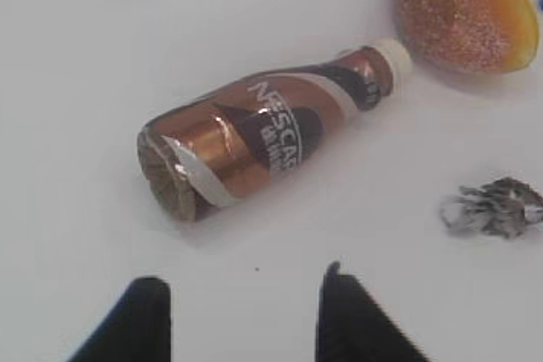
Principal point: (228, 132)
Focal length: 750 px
how far away is the bread from the gripper's fingertips in x, y and z? use cm and camera axes x right, y down, z forward, measuring from the fingertips. 13.6, -10.0, 32.2
Assuming camera axes x right, y down, z forward, what's the position vector of the bottle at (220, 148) with respect to the gripper fingertips, in cm? -0.7, -2.4, 25.2
